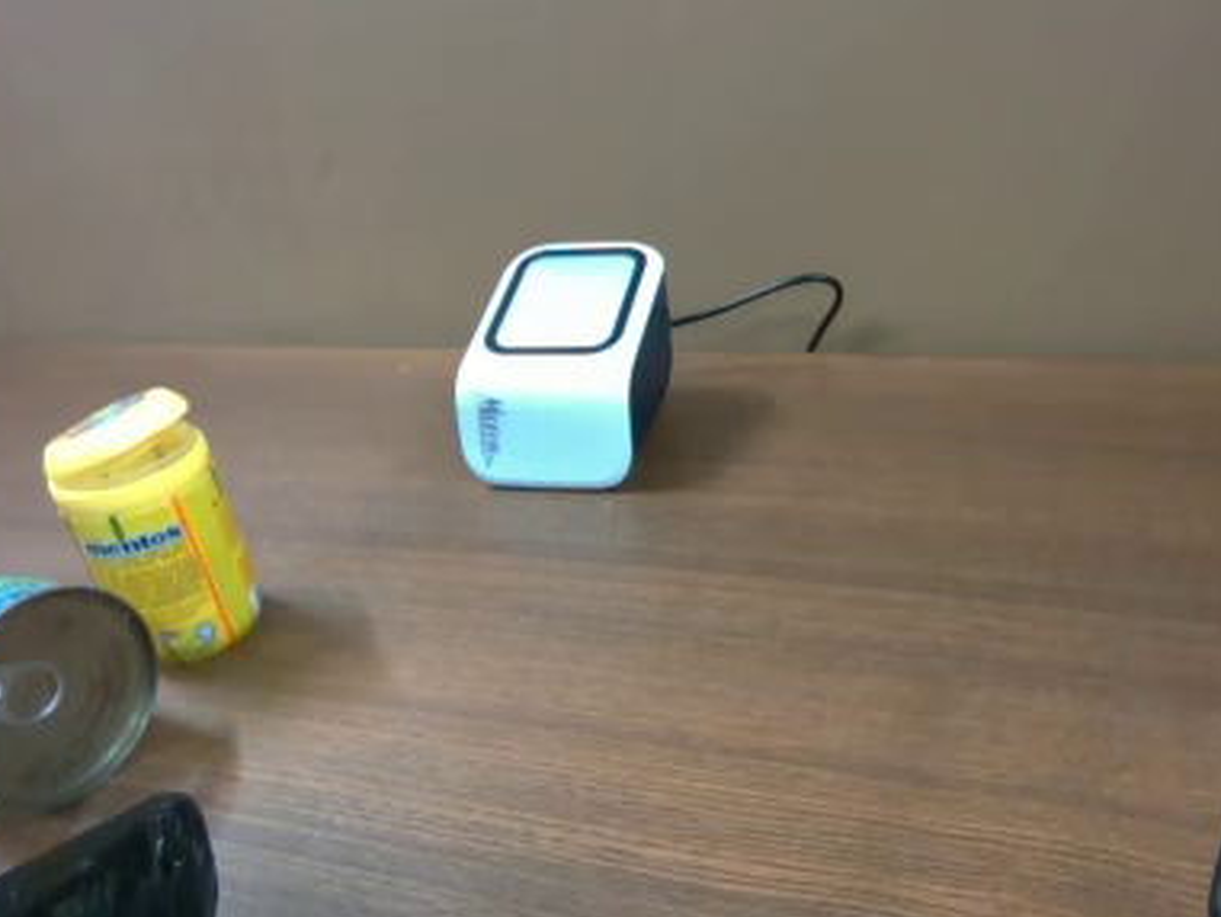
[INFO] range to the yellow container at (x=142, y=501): 38 centimeters
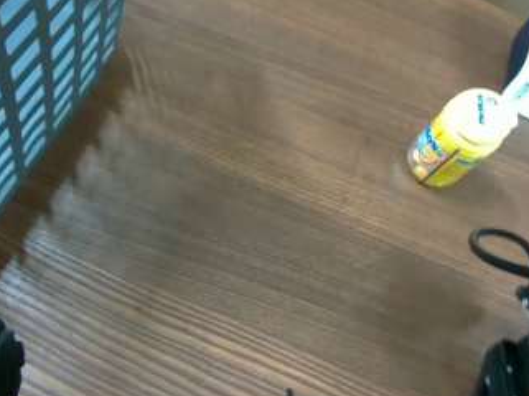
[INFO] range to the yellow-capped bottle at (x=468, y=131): 45 centimeters
